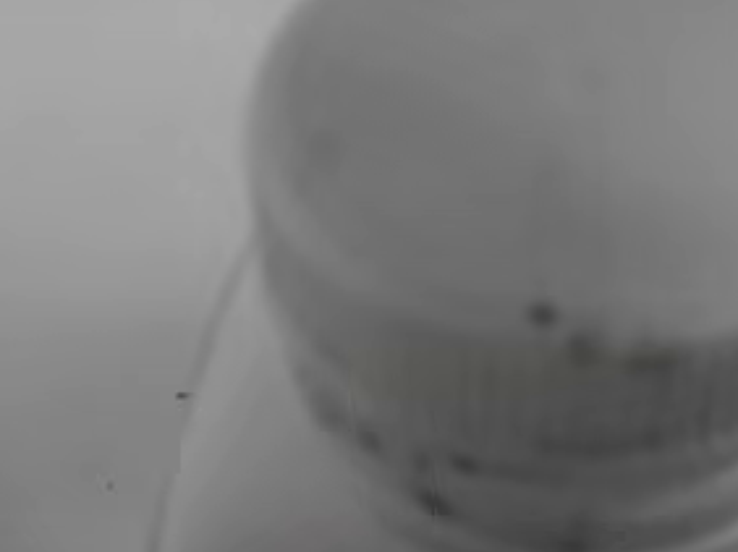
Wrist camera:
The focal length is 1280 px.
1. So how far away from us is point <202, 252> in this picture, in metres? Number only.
0.203
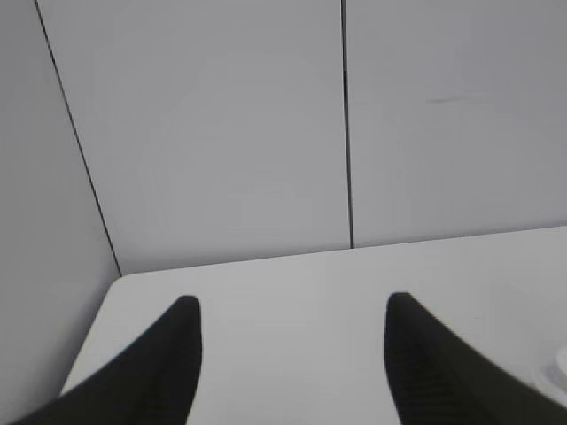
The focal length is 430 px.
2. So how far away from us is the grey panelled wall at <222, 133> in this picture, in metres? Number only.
0.586
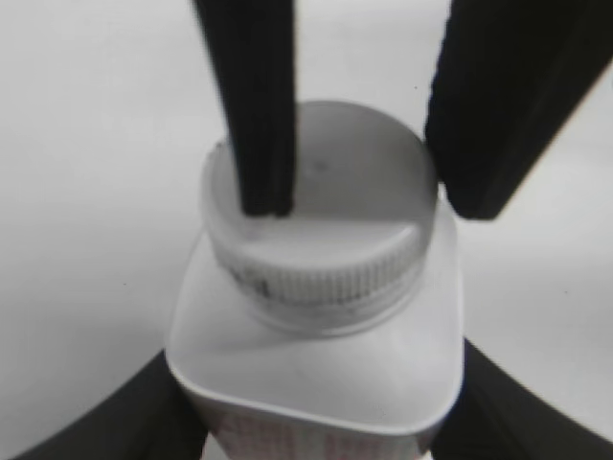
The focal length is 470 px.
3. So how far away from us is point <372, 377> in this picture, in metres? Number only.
0.075
